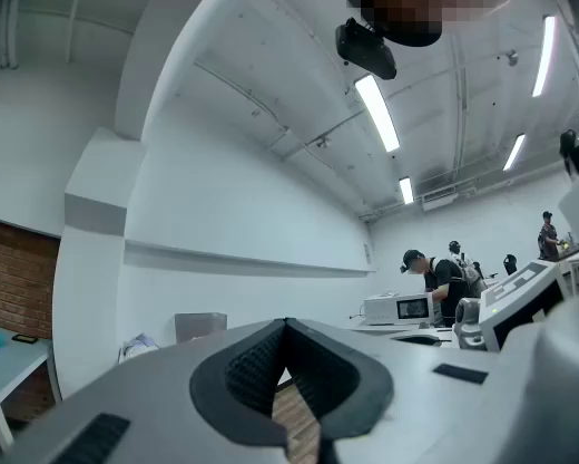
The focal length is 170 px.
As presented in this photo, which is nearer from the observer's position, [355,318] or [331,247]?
[355,318]

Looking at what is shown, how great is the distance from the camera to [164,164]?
1104 mm

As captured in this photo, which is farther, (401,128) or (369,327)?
(401,128)

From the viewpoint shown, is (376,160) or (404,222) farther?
(404,222)

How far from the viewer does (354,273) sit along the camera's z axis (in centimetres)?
360.3

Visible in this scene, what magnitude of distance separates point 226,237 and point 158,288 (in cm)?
67.6

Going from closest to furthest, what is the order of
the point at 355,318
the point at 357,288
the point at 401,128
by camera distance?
the point at 355,318 < the point at 401,128 < the point at 357,288

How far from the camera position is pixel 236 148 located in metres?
1.776

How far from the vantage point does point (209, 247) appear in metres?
1.244

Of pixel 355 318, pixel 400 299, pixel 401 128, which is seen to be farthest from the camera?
pixel 401 128

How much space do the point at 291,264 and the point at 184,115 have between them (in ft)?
6.627

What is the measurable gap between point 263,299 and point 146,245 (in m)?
1.195

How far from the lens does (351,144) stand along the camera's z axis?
2386 millimetres

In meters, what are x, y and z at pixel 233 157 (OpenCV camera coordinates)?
(-0.607, -0.818, 1.703)

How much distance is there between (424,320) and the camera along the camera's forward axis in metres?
1.060

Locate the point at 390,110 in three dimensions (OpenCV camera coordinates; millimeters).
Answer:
(1385, -1653, 1844)

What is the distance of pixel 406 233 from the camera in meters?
4.185

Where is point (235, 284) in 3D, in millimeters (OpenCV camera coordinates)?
(-506, 499, 1485)

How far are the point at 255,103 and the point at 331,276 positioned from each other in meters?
2.727

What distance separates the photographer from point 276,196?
6.797 feet

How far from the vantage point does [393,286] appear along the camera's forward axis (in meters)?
4.143

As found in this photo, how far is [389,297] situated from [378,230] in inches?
153.26

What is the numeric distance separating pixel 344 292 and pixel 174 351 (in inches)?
131.25
